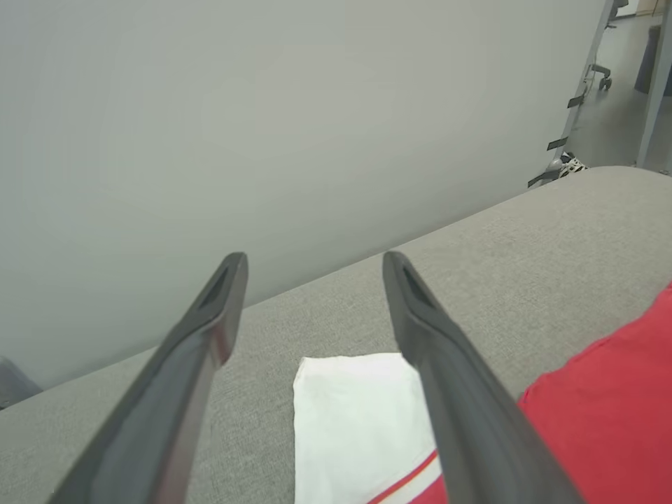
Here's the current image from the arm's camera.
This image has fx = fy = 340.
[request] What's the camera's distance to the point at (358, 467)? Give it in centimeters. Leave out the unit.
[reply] 23.4
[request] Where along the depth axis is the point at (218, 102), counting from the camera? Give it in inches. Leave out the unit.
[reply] 16.3
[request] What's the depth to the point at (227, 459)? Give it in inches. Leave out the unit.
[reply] 9.5
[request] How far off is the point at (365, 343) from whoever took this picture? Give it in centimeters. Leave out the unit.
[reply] 31.8
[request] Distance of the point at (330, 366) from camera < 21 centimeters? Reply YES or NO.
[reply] NO
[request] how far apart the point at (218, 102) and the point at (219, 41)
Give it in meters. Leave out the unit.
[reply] 0.069
